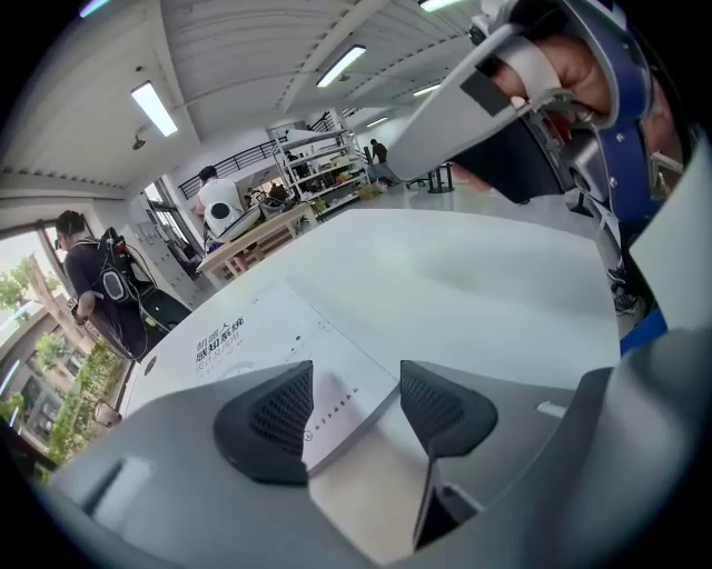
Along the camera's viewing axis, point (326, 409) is ten centimetres out.
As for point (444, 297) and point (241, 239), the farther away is point (241, 239).
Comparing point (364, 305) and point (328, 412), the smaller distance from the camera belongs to point (328, 412).
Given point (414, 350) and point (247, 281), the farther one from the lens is point (247, 281).
